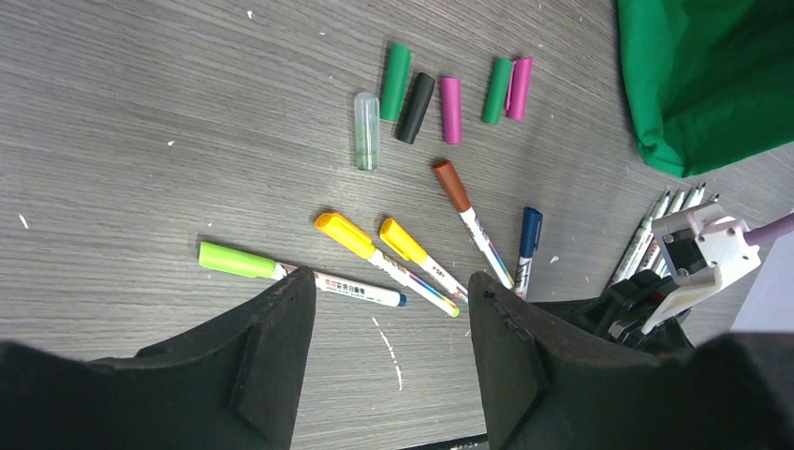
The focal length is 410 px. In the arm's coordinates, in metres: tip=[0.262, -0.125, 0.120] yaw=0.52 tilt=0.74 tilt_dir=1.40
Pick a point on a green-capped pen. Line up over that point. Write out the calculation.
Green-capped pen: at (234, 262)
Going straight down, the gripper lands at: (300, 208)
Error right in the image ≈ -0.041 m
Error up in the image ≈ -0.023 m
Image right, in the arm's axes = (cos(yaw), sin(yaw)) = (cos(0.52), sin(0.52)) = (0.868, 0.497)
Image up, in the arm's axes = (-sin(yaw), cos(yaw)) = (-0.497, 0.868)
Move = error right × image right + error up × image up = -0.041 × (0.868, 0.497) + (-0.023) × (-0.497, 0.868) = (-0.024, -0.040) m
New position = tip + move = (0.262, -0.125) + (-0.024, -0.040) = (0.238, -0.165) m
Length of the move = √((-0.024)² + (-0.040)²) = 0.047 m
Lined up already (within 0.02 m)? 0.047 ≥ 0.02, so no
